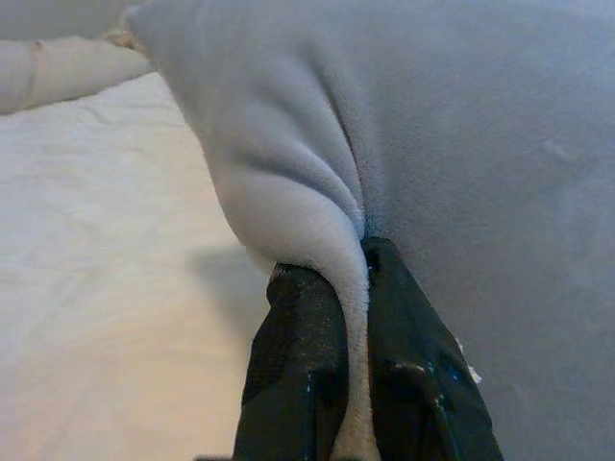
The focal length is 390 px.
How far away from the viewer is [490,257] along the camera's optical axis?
0.097 metres

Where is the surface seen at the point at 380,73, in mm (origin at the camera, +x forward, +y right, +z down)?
(104, 18, -42)

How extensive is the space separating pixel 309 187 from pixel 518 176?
0.053 meters

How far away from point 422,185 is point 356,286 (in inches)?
1.68

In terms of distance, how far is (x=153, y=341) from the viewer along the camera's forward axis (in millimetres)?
346

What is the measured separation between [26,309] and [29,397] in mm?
114

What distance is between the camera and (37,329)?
0.367 meters

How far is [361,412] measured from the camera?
6.5 cm

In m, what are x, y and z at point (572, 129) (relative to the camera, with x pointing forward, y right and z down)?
(0.101, 0.067, -0.026)

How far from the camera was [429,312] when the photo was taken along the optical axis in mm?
65

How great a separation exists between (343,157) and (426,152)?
0.89 inches

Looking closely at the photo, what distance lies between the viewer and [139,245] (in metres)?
0.462

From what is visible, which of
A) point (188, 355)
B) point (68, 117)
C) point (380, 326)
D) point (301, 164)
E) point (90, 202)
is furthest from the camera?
point (68, 117)

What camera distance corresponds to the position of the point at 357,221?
0.091m

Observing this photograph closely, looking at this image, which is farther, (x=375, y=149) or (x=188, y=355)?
(x=188, y=355)

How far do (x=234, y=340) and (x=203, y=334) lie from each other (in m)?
0.032

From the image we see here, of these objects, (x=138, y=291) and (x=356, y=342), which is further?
(x=138, y=291)

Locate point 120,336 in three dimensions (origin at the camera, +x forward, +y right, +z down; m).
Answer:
(0.354, -0.172, 0.096)

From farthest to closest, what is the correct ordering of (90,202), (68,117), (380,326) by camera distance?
(68,117)
(90,202)
(380,326)

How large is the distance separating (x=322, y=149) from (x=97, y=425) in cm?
30.1

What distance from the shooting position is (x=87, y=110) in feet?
2.819

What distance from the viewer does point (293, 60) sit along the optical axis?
0.105m

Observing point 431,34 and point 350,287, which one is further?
point 431,34
